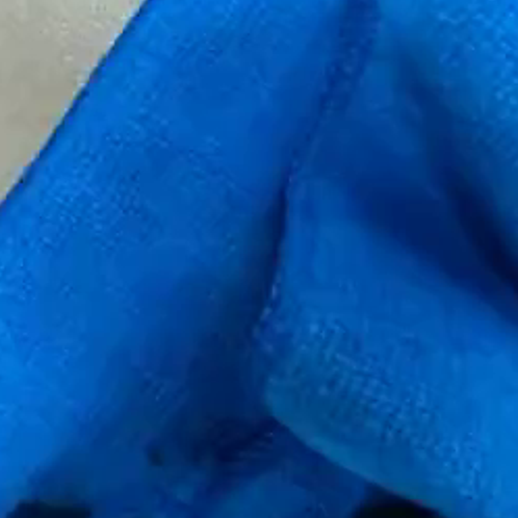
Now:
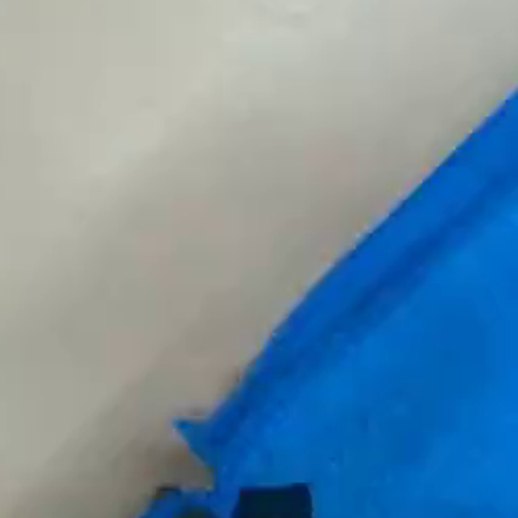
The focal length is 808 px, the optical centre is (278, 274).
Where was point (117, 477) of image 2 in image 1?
out of view
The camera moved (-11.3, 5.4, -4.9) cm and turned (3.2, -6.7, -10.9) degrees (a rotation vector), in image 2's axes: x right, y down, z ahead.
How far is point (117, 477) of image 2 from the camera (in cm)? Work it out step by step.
Same point in image 1: out of view, so can't triangulate
Depth by eye ≈ 23.0 cm
